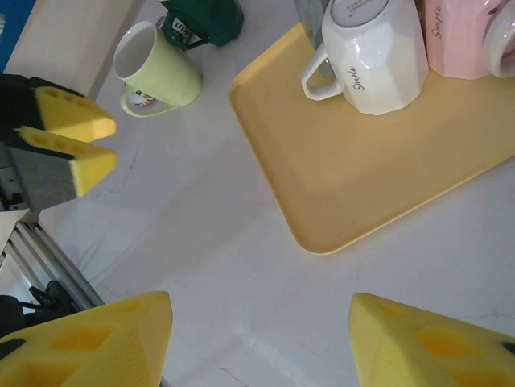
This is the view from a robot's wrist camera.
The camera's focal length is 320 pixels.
The pink mug at (459, 41) lies to the gripper's right.
Ignoring sideways offset, the pale green mug at (157, 72) is ahead of the fingertips along the gripper's pointing direction by 36 centimetres.
Laterally, the yellow tray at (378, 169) lies away from the gripper tips by 12 centimetres right.
Lining the jaws up with the white mug at (374, 52) requires a translation of 9 centimetres right and 6 centimetres up.
The distance from the camera to the pink mug at (459, 41) is 25 centimetres.
The fingertips would draw even with the yellow tray after a forward move of 22 centimetres.
The lateral offset of the pale green mug at (157, 72) from the gripper fingertips is 13 centimetres left.
